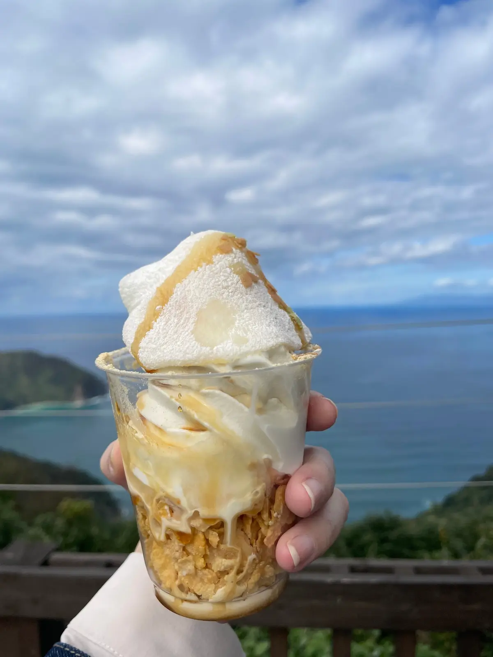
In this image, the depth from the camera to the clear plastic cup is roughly 0.25 metres.
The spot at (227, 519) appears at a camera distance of 0.25 metres.
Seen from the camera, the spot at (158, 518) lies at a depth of 0.26 metres.
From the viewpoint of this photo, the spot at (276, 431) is 0.26 metres away.
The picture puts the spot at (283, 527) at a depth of 0.28 metres.
